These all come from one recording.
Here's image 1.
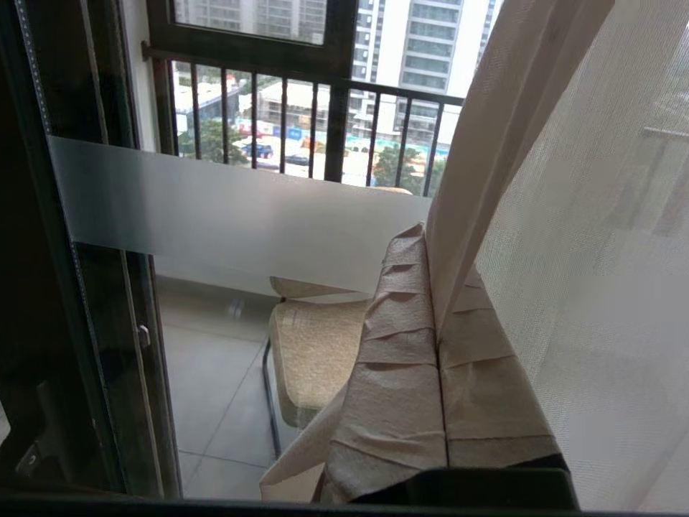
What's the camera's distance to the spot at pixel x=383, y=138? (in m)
1.87
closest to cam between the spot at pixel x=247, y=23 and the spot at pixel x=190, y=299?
spot at pixel x=247, y=23
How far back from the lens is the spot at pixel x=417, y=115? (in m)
1.81
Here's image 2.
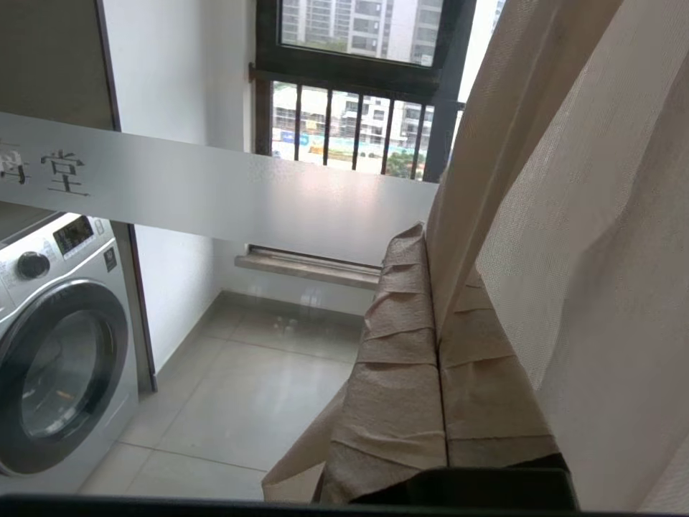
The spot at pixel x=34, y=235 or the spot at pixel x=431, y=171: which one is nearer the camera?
spot at pixel x=34, y=235
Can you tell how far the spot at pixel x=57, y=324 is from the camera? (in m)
1.17
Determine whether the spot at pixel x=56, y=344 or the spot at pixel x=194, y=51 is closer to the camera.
spot at pixel x=56, y=344
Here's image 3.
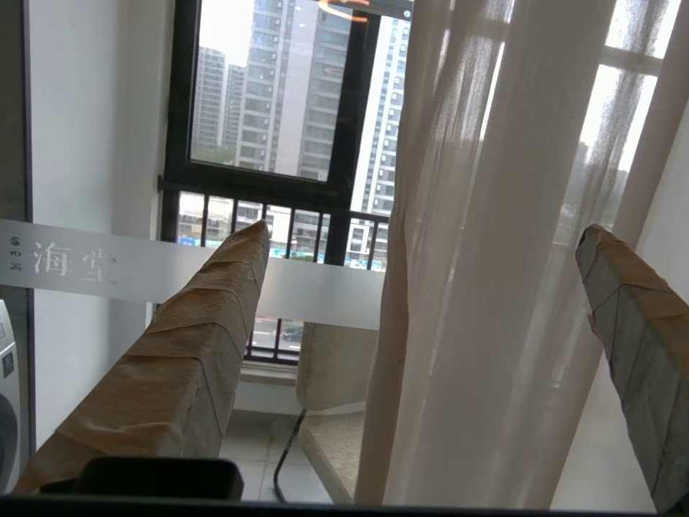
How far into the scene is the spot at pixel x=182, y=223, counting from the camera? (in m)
2.06
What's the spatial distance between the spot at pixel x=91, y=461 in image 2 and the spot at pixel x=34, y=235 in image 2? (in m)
0.73
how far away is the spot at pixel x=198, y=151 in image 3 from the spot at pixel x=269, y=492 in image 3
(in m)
1.40
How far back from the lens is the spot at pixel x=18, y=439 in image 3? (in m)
1.40
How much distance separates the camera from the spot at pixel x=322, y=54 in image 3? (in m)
1.99
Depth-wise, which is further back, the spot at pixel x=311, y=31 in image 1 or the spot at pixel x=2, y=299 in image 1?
spot at pixel x=311, y=31 in image 1
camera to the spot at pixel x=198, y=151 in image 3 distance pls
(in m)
2.03
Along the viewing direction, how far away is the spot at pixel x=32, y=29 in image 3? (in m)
1.30
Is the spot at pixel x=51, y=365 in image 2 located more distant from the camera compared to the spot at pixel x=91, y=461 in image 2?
nope
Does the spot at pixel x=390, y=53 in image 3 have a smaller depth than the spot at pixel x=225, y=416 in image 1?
nope
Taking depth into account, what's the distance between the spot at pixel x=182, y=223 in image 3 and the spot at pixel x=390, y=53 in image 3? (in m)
1.15
